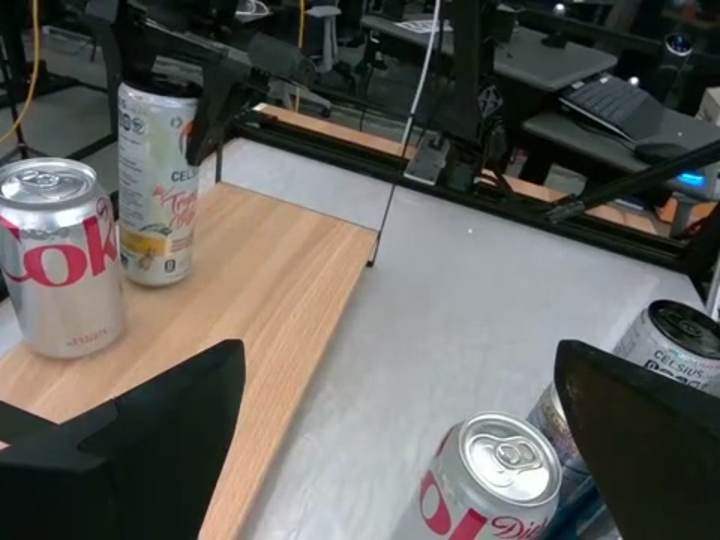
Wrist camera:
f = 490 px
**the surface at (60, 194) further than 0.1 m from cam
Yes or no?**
yes

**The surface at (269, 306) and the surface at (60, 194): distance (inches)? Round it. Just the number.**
7

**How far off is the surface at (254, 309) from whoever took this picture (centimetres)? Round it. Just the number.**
40

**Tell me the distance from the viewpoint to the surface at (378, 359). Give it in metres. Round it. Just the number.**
0.45

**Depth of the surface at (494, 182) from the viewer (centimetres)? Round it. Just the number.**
76

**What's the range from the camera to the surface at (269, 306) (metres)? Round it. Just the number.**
0.41

